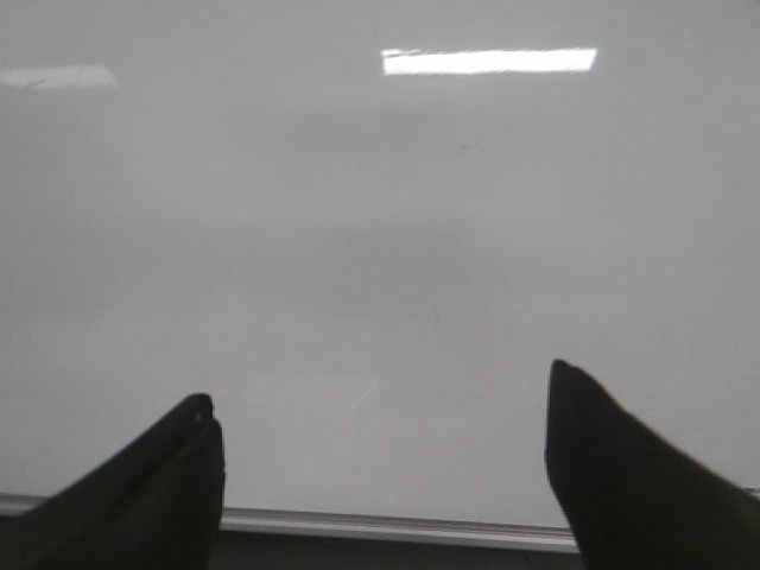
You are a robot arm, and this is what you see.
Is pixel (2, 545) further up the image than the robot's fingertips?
no
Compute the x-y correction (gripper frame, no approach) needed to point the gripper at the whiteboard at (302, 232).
left: 4.8 centimetres, down: 2.8 centimetres
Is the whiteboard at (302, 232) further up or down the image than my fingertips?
up
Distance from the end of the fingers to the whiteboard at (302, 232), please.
approx. 23.8 centimetres
